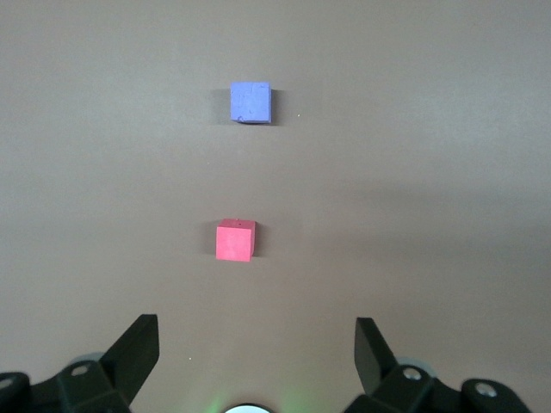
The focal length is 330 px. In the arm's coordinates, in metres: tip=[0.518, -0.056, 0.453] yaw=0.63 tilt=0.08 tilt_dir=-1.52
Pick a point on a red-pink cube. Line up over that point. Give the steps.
Red-pink cube: at (235, 240)
Where the gripper would land: (283, 205)
Error right in the image ≈ -0.082 m
Error up in the image ≈ -0.052 m
Image right, in the arm's axes = (cos(yaw), sin(yaw)) = (cos(0.63), sin(0.63)) = (0.808, 0.589)
Image up, in the arm's axes = (-sin(yaw), cos(yaw)) = (-0.589, 0.808)
Move = error right × image right + error up × image up = -0.082 × (0.808, 0.589) + (-0.052) × (-0.589, 0.808) = (-0.036, -0.090) m
Goal = tip + move = (0.518, -0.056) + (-0.036, -0.090) = (0.482, -0.146) m
Distance to move = √((-0.036)² + (-0.090)²) = 0.097 m
Lined up before the move (within 0.02 m)? 0.097 ≥ 0.02, so no
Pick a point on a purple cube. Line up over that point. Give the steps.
Purple cube: at (250, 102)
Where the gripper would land: (283, 205)
Error right in the image ≈ -0.047 m
Error up in the image ≈ 0.175 m
Image right, in the arm's axes = (cos(yaw), sin(yaw)) = (cos(0.63), sin(0.63)) = (0.808, 0.589)
Image up, in the arm's axes = (-sin(yaw), cos(yaw)) = (-0.589, 0.808)
Move = error right × image right + error up × image up = -0.047 × (0.808, 0.589) + 0.175 × (-0.589, 0.808) = (-0.141, 0.114) m
Goal = tip + move = (0.518, -0.056) + (-0.141, 0.114) = (0.377, 0.058) m
Distance to move = √((-0.141)² + 0.114²) = 0.181 m
Lined up before the move (within 0.02 m)? 0.181 ≥ 0.02, so no
